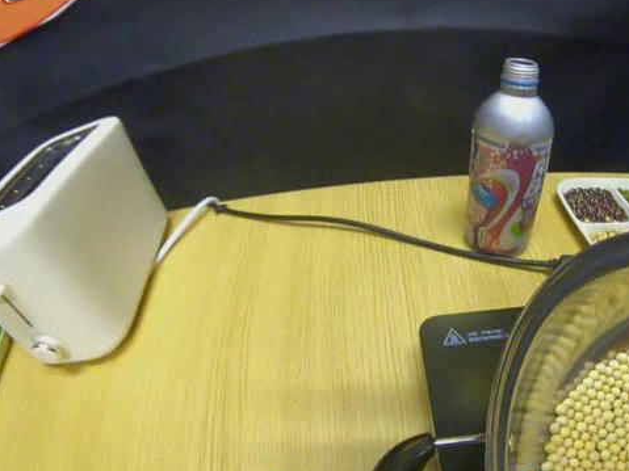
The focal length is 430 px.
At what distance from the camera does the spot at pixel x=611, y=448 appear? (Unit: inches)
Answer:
5.4 in
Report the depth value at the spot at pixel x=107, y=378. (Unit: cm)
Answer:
31.3 cm
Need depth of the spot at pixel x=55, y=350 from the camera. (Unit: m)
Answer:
0.296 m
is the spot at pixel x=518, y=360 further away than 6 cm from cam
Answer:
yes
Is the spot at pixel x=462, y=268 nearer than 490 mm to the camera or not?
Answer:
yes
